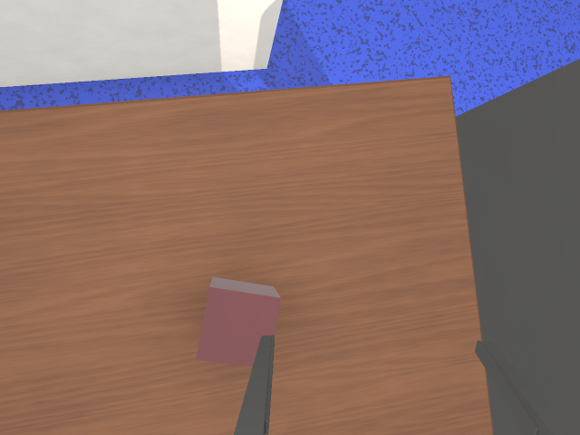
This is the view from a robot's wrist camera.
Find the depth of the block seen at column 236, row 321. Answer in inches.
7.7 inches
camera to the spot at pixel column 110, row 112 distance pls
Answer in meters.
0.220 meters
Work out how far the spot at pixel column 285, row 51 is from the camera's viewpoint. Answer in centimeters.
117.4 centimeters
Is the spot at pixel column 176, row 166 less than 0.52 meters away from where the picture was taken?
Yes
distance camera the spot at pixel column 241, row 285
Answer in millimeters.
213 millimeters
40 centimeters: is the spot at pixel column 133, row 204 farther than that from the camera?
No
